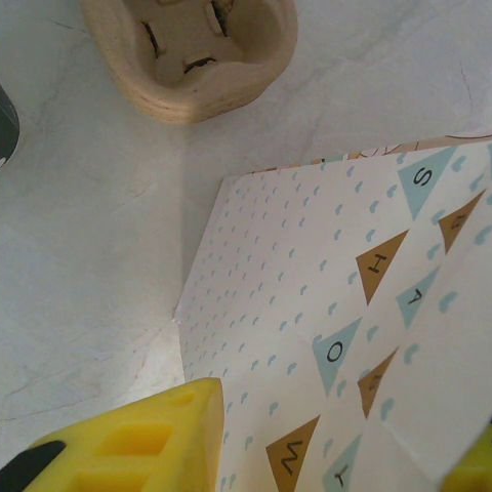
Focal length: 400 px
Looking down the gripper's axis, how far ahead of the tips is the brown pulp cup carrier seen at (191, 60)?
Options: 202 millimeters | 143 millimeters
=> 202 millimeters
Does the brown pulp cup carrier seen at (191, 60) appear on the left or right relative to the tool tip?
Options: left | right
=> left
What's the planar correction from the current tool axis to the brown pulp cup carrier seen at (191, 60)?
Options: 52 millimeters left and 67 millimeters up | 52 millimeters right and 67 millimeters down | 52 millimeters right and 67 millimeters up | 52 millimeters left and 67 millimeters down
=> 52 millimeters left and 67 millimeters up
